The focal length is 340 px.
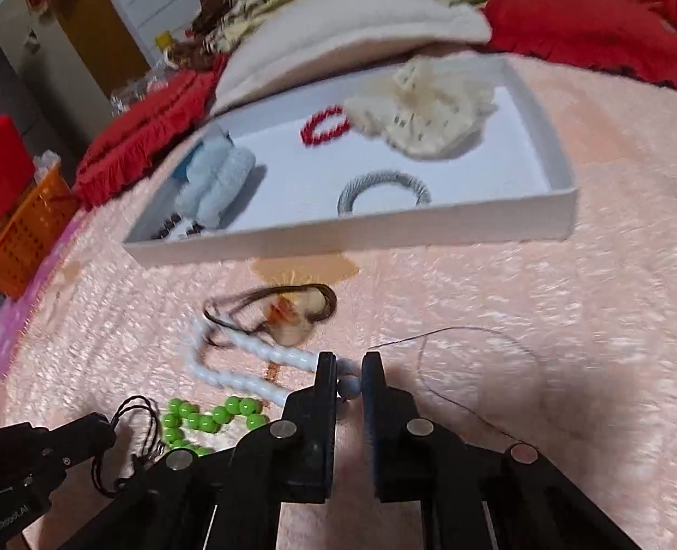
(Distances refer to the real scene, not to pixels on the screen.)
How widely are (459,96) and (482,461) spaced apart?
0.228m

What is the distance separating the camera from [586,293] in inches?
5.03

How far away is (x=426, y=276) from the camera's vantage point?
16.8 centimetres

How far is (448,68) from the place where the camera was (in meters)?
0.267

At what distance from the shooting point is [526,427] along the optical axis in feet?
0.351

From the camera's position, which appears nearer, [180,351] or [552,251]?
[552,251]

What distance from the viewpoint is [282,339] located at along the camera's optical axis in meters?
0.172

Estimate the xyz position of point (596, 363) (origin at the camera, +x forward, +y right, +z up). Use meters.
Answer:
(0.108, 0.109, -0.037)

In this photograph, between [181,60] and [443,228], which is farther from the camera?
[181,60]

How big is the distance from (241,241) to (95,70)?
1.626 metres

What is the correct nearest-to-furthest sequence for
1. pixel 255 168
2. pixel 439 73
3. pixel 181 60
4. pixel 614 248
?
1. pixel 614 248
2. pixel 439 73
3. pixel 255 168
4. pixel 181 60

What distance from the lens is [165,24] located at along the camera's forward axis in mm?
910

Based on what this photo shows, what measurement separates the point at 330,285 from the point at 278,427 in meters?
0.113

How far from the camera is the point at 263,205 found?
258 millimetres

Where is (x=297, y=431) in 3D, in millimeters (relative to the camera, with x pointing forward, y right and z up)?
(77, -10, -39)

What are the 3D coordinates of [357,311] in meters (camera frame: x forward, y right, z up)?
(0.170, 0.010, -0.019)

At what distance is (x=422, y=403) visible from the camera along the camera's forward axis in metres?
0.129

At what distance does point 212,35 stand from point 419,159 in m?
0.953

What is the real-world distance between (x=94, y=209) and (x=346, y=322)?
1.922ft

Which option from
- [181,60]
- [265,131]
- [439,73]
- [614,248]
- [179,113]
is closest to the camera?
[614,248]

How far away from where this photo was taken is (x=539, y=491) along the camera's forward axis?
0.166 feet

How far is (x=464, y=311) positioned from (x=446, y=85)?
172 mm

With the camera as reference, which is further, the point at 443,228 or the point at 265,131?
the point at 265,131
